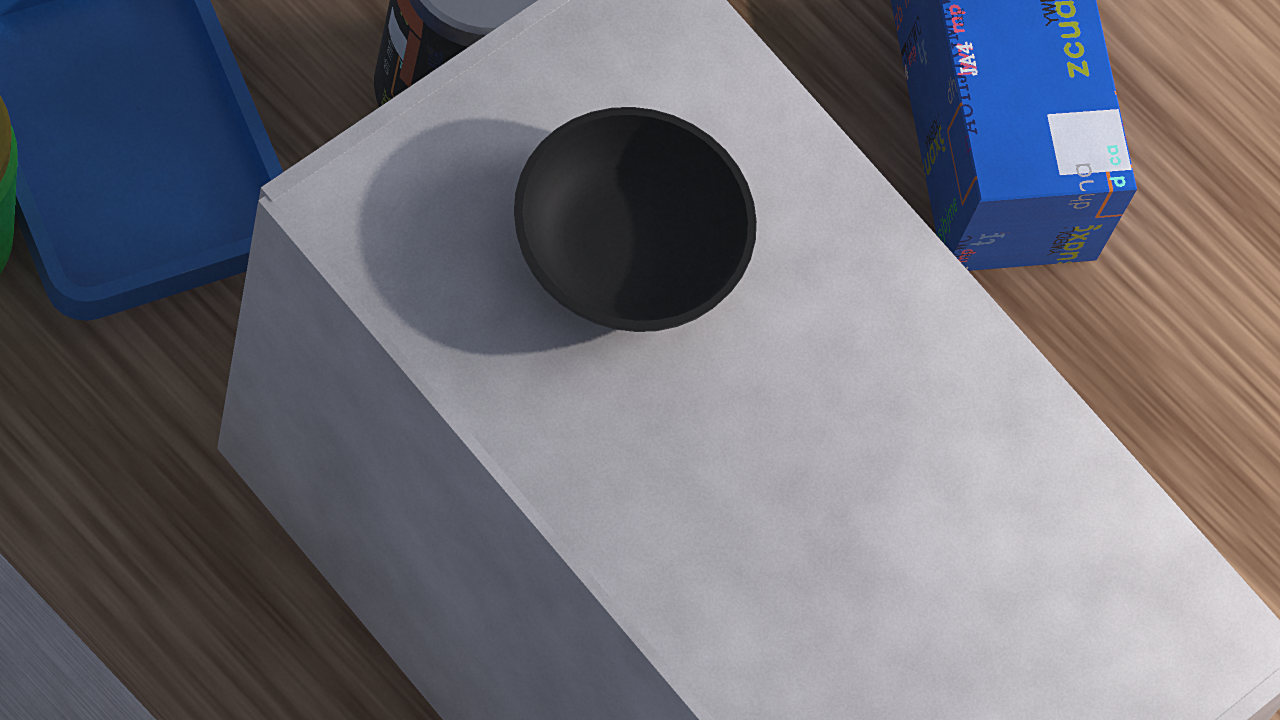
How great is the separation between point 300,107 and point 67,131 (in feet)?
0.304

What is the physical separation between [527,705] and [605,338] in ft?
0.511

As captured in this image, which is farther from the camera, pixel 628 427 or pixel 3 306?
pixel 3 306

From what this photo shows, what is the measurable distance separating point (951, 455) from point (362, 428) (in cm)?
20.8

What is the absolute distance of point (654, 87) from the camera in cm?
155.5

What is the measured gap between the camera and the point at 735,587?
148.5cm

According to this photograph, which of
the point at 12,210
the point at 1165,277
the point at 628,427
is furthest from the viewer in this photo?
the point at 1165,277

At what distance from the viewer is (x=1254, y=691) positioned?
58.96 inches

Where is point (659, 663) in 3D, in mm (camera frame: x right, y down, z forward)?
(6, 99, 1471)

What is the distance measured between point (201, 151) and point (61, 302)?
8.8cm

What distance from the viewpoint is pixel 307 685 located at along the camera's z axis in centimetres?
168.2

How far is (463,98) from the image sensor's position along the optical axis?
5.062 feet

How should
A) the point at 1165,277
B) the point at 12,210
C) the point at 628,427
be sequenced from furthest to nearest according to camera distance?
the point at 1165,277 → the point at 12,210 → the point at 628,427

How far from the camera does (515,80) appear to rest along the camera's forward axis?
60.97 inches

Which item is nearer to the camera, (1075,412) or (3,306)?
(1075,412)

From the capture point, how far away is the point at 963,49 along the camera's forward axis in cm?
175.6

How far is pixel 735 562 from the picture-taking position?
58.62 inches

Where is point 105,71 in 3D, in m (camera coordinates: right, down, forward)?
(-0.210, -0.113, 1.768)

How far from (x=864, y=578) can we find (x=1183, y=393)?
330 millimetres

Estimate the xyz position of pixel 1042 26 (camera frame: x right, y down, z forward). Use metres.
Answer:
(0.158, -0.131, 1.765)

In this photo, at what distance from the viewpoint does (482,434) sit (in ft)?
4.901

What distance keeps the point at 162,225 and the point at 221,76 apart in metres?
0.066
